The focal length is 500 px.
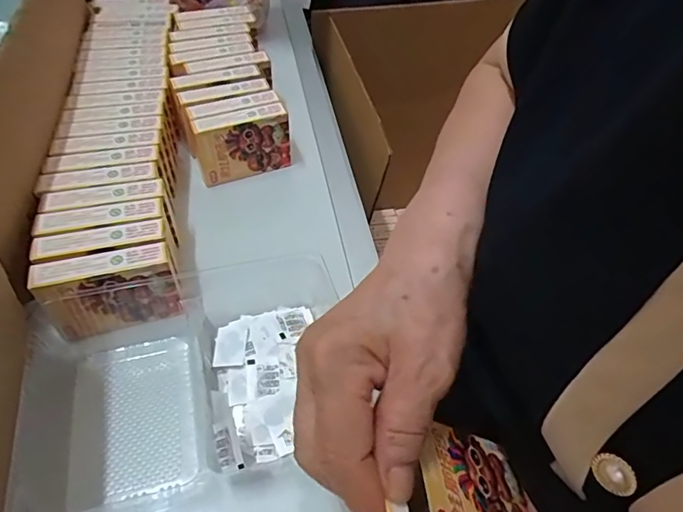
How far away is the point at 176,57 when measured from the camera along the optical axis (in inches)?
21.20

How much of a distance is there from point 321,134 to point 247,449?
61.6 centimetres

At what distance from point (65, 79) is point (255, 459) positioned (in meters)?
0.396

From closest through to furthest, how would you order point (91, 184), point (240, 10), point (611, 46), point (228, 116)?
point (611, 46) → point (91, 184) → point (228, 116) → point (240, 10)

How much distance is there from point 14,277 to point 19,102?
0.160 meters

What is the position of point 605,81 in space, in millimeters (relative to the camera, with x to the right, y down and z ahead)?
(121, -80, 229)

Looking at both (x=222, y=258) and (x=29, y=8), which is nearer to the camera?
(x=29, y=8)

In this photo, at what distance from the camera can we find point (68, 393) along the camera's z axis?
14.10 inches

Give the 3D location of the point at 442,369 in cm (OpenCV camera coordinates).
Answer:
(4.3, 4.8, 21.1)

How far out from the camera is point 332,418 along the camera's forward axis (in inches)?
8.04

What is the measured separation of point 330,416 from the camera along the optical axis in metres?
0.204

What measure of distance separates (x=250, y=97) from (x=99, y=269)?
0.237 meters

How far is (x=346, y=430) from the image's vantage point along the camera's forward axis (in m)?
0.204

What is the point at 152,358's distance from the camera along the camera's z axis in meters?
0.375

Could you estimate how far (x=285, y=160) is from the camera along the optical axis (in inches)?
20.53

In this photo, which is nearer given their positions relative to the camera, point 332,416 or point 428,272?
point 332,416

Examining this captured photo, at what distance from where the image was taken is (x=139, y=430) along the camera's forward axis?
0.346m

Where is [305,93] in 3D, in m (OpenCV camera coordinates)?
(-0.055, -0.252, 0.775)

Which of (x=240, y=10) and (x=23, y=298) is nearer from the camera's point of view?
(x=23, y=298)

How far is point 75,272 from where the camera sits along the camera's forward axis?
342 millimetres

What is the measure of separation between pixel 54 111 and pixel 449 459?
0.425m

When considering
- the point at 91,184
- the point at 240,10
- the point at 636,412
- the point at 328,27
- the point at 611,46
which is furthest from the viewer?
the point at 328,27

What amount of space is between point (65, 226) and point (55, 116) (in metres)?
0.133
